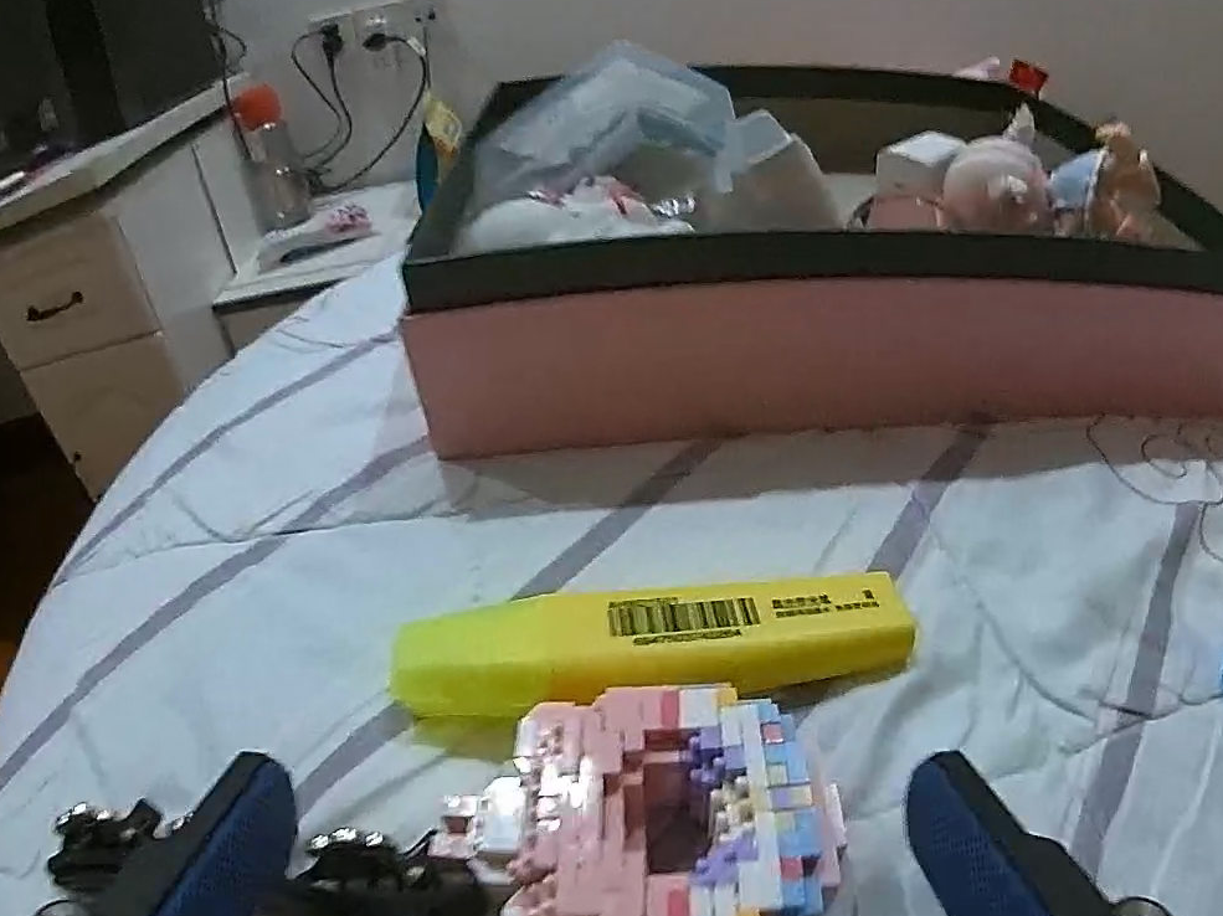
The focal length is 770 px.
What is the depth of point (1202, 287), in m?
0.165
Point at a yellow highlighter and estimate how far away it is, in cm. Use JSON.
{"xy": [498, 662], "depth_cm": 14.1}
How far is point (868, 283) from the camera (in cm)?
17.4
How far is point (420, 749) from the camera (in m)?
0.143
